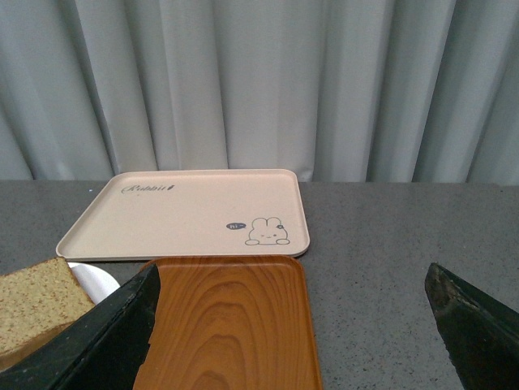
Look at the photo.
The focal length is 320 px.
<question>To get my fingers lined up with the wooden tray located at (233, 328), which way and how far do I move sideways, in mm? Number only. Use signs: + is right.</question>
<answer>-39</answer>
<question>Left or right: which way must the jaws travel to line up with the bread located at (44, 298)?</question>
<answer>left</answer>
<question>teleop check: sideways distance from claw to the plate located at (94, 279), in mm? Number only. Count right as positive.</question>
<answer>-211</answer>
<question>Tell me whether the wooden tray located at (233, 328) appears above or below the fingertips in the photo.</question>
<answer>Below.</answer>
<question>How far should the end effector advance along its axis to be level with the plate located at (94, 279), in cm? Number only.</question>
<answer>21.3</answer>
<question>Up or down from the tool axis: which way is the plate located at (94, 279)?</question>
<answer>down</answer>
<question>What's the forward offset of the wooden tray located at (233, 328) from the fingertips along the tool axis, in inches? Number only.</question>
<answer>6.5</answer>
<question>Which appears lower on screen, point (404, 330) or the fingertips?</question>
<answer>Point (404, 330).</answer>
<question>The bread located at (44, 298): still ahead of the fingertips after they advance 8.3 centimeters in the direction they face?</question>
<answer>Yes.</answer>
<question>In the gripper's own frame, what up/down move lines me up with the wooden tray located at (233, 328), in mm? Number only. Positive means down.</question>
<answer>238</answer>
